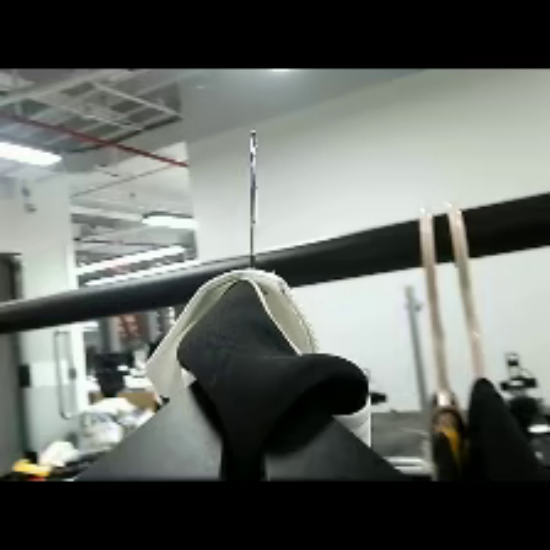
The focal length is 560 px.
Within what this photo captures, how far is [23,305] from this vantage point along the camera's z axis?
0.953m

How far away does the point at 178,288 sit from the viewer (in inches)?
31.31

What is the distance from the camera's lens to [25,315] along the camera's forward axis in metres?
0.946

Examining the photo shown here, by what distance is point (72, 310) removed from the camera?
0.893 metres

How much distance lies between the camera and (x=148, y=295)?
82.0cm
